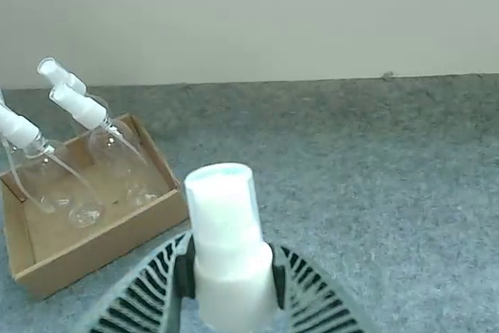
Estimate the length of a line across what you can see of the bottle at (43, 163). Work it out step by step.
Real size ~ 13.2 cm
Opposite edges: (8, 109), (84, 226)
Size in pixels = sqrt((84 - 8)**2 + (226 - 109)**2) = 140 px
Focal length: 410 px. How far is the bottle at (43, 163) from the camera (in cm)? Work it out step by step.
Distance from the camera = focal length * real size / size in pixels = 410 * 13.2 / 140 = 38.7 cm
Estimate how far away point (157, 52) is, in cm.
53.8
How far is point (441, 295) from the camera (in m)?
0.304
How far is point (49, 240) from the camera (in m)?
0.409
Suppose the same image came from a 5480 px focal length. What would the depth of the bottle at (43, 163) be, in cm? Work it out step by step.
Distance from the camera = focal length * real size / size in pixels = 5480 * 13.2 / 140 = 516.7 cm
